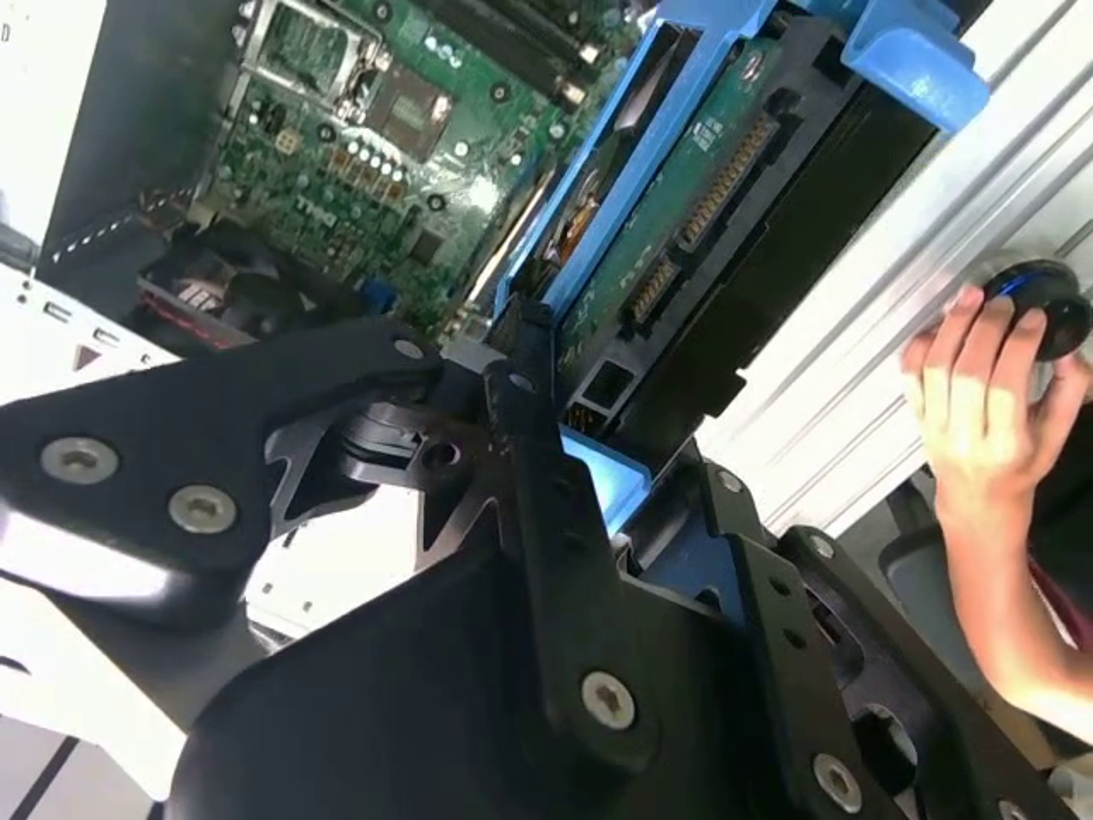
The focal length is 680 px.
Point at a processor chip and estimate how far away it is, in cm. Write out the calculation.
Position in the image: (412, 110)
Endpoints: (376, 92), (444, 132)
Size in pixels = √((444 − 376)² + (132 − 92)²) = 79 px
Real size ≈ 4.3 cm
Depth = focal length × real size ÷ size in pixels = 680 × 4.3 ÷ 79 = 37.0 cm
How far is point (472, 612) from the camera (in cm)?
7.5
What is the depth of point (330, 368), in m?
0.096
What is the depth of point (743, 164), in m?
0.110
